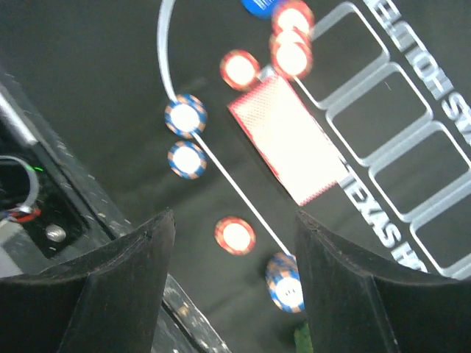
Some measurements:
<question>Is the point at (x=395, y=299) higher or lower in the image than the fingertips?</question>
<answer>Lower</answer>
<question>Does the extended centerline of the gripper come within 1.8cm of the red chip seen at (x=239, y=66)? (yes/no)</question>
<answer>No</answer>
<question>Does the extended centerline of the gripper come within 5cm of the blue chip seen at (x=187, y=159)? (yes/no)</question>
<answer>No</answer>
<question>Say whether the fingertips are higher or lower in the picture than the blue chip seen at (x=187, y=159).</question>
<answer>Lower</answer>
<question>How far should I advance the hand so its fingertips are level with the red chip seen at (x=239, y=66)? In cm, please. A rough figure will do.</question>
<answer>22cm</answer>
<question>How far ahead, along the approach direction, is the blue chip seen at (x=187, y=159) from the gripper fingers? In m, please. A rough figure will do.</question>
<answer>0.15m</answer>
